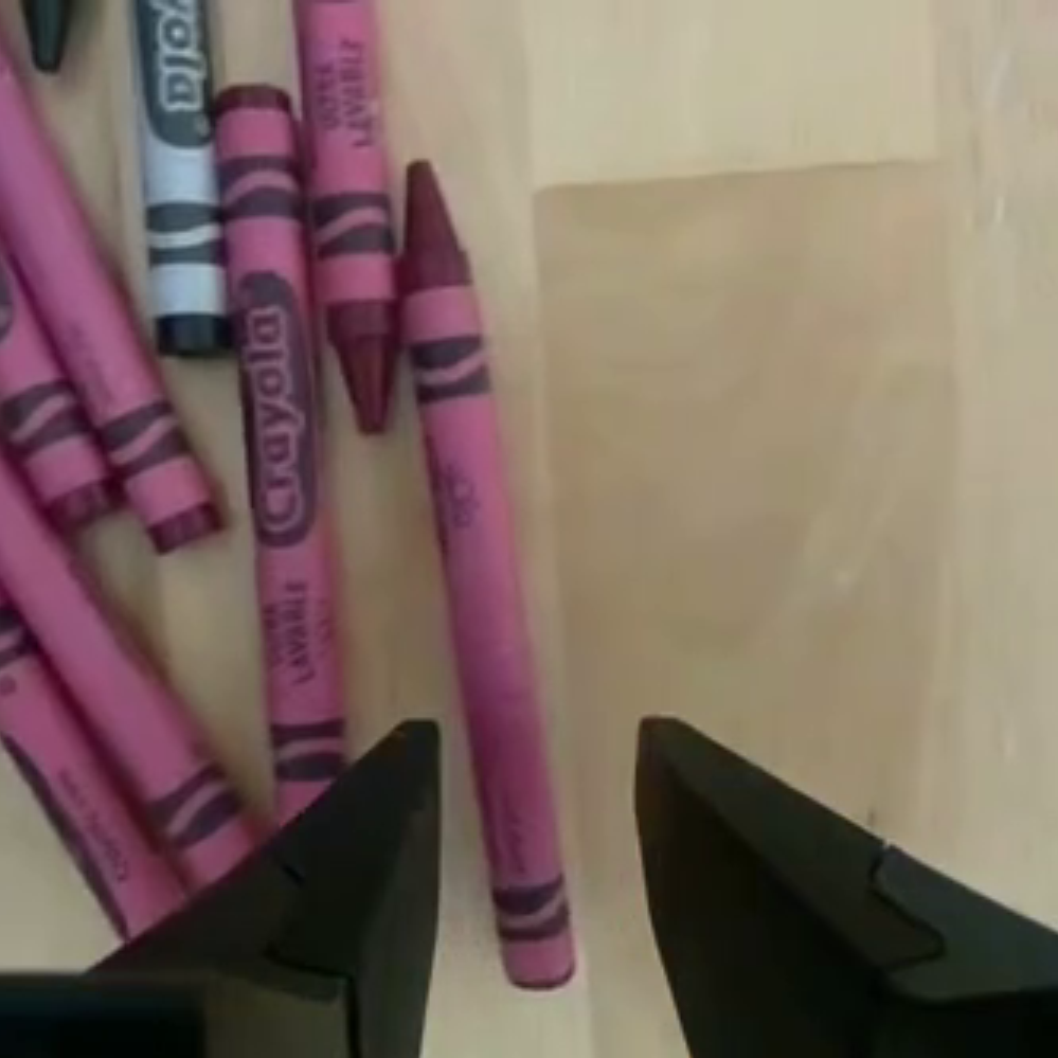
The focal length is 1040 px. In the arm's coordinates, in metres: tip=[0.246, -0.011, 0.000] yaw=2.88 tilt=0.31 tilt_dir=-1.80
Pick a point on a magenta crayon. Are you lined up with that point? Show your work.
Magenta crayon: pixel (255, 112)
Going straight down, the gripper lands at: (542, 742)
Error right in the image ≈ -0.030 m
Error up in the image ≈ 0.067 m
Image right, in the arm's axes = (cos(yaw), sin(yaw)) = (cos(2.88), sin(2.88)) = (-0.966, 0.259)
Image up, in the arm's axes = (-sin(yaw), cos(yaw)) = (-0.259, -0.966)
Move = error right × image right + error up × image up = -0.030 × (-0.966, 0.259) + 0.067 × (-0.259, -0.966) = (0.012, -0.072) m
New position = tip + move = (0.246, -0.011) + (0.012, -0.072) = (0.258, -0.083) m
Length of the move = √(0.012² + (-0.072)²) = 0.073 m
Lined up (within 0.02 m)? 0.073 ≥ 0.02, so no
